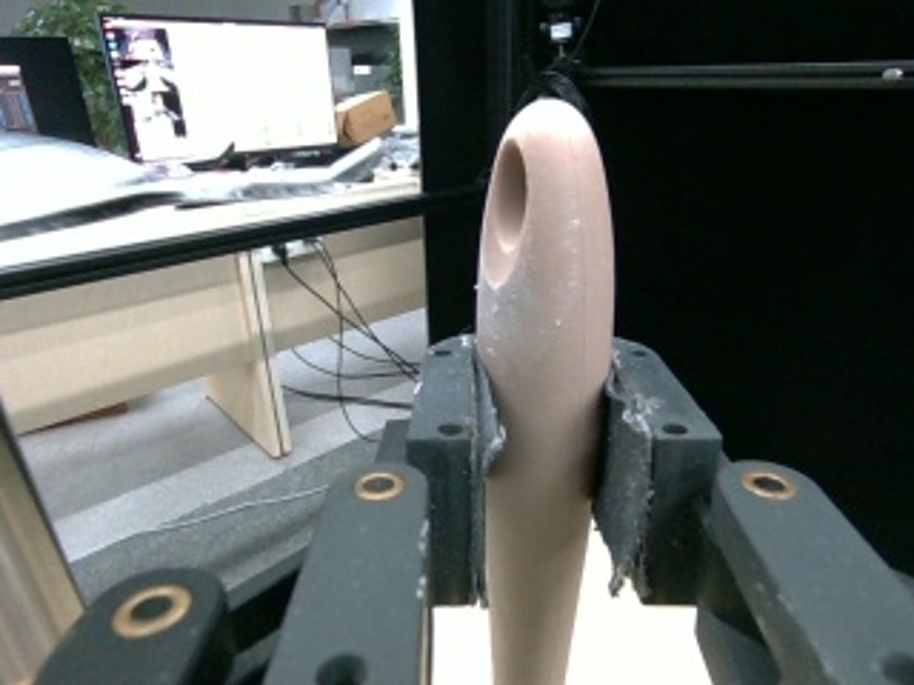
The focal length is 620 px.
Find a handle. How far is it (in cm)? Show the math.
Pixel: (544, 286)
Edges: (495, 392), (601, 392)
Span in pixels = 601 - 495 = 106 px
Real span: about 1.6 cm
Depth = focal length * real span / span in pixels = 620 * 1.6 / 106 = 9.4 cm
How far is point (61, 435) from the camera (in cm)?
199.6
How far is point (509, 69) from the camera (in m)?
1.304
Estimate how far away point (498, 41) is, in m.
1.306
